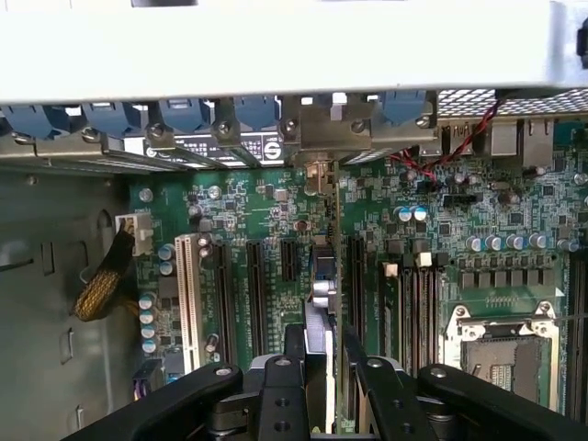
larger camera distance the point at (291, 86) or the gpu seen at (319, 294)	The gpu seen at (319, 294)
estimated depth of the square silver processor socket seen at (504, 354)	23 centimeters
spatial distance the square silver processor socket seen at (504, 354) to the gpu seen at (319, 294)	16 centimeters
